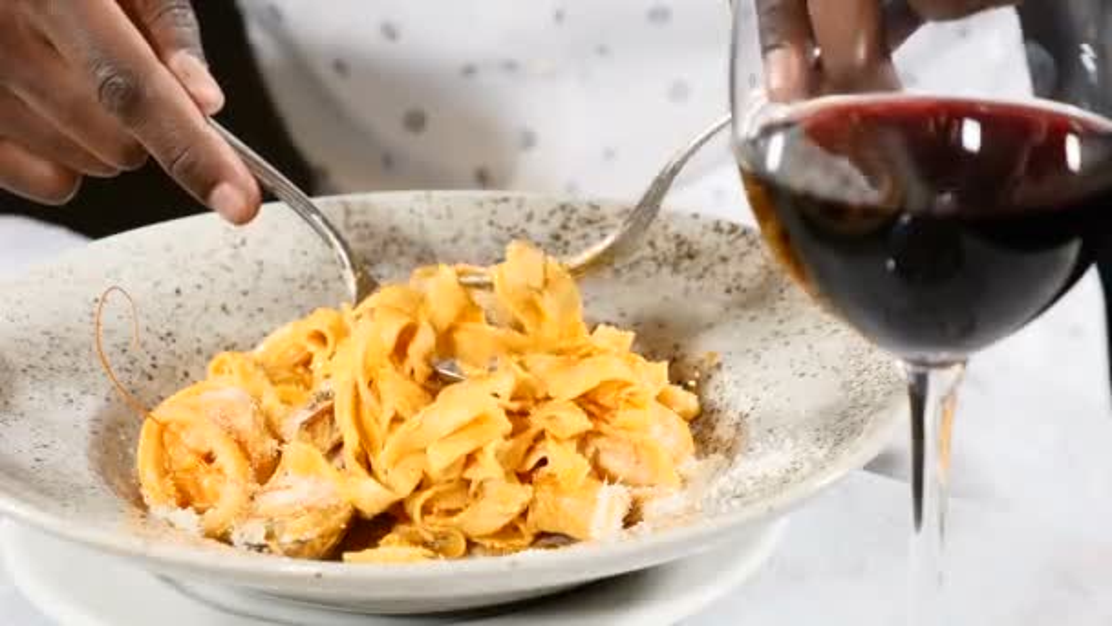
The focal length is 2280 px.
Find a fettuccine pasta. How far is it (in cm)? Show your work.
Pixel: (423, 436)
Edge pixels: (138, 458), (692, 398)
Size in the image = √((692 - 138)² + (458 - 398)²) = 557 px
Real size ≈ 15.0 cm
Distance = focal length · real size / size in the image = 2280 · 15.0 / 557 = 61.4 cm
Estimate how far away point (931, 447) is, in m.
0.495
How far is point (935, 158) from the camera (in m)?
0.476
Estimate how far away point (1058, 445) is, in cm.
66.7
